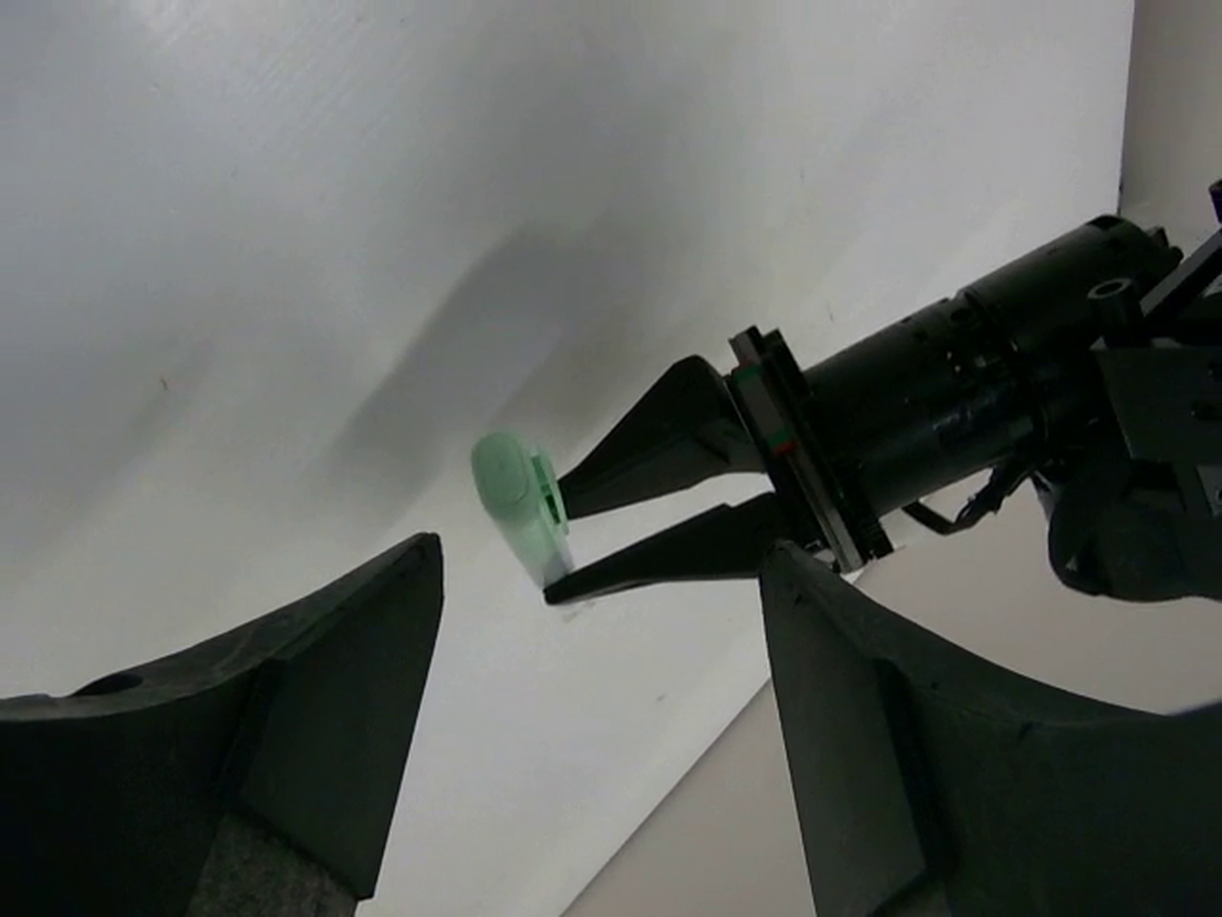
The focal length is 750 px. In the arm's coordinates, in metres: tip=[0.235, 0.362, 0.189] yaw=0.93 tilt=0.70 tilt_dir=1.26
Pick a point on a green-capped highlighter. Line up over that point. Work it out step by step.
Green-capped highlighter: pixel (516, 476)
Spot straight below the gripper: (298, 261)
Offset right in the picture: about 0.004 m
Offset up in the picture: about -0.011 m
Picture right, in the arm's axes = (cos(yaw), sin(yaw)) = (cos(0.93), sin(0.93)) = (0.598, 0.802)
Picture up, in the arm's axes = (-sin(yaw), cos(yaw)) = (-0.802, 0.598)
Move = offset right * picture right + offset up * picture up = 0.004 * (0.598, 0.802) + (-0.011) * (-0.802, 0.598) = (0.011, -0.003) m
Target = tip + move = (0.235, 0.362) + (0.011, -0.003) = (0.246, 0.359) m
Distance to move = sqrt(0.011^2 + (-0.003)^2) = 0.011 m
Lined up already (within 0.02 m)? 0.011 < 0.02, so yes
